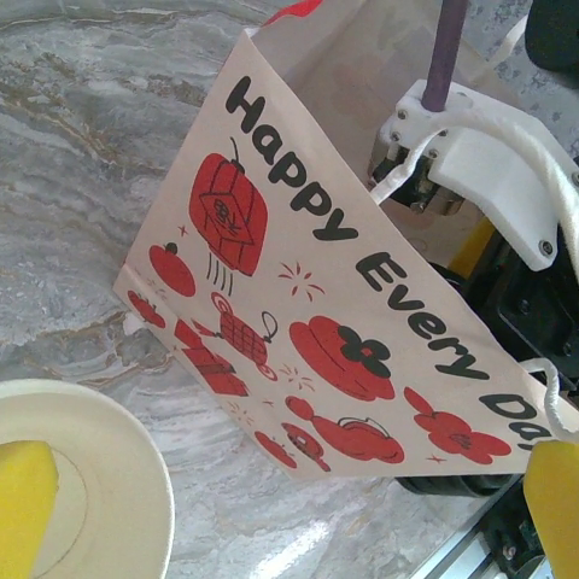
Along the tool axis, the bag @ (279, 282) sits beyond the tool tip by 0.119 metres.
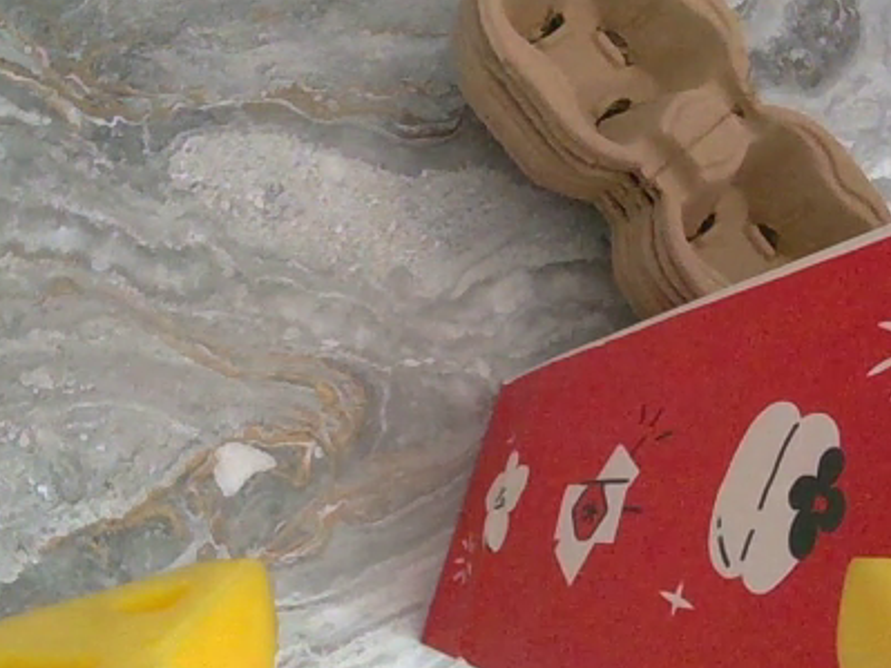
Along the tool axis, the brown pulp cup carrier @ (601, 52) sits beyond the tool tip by 0.327 metres.
